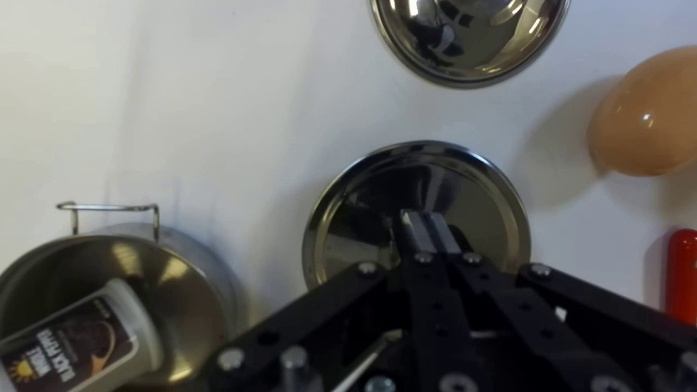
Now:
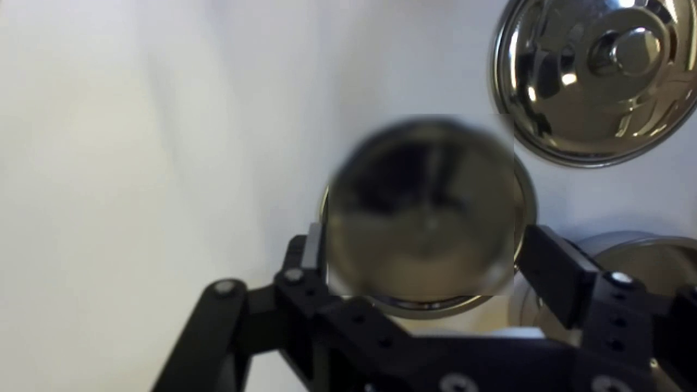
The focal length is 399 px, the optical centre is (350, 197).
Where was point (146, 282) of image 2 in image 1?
out of view
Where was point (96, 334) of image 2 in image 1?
out of view
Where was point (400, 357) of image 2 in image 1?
on the gripper
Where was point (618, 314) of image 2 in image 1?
on the gripper
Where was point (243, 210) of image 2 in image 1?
out of view
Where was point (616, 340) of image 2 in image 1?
on the gripper
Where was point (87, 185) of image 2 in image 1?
out of view
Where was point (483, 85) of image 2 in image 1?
out of view
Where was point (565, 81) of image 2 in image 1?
out of view
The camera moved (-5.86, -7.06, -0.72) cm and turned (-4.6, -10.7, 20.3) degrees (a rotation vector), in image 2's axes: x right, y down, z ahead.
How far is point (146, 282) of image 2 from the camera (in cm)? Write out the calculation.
Same point in image 1: out of view, so can't triangulate
Estimated depth ≈ 20.1 cm
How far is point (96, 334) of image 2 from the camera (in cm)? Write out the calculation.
Same point in image 1: out of view, so can't triangulate
Estimated depth ≈ 21.0 cm
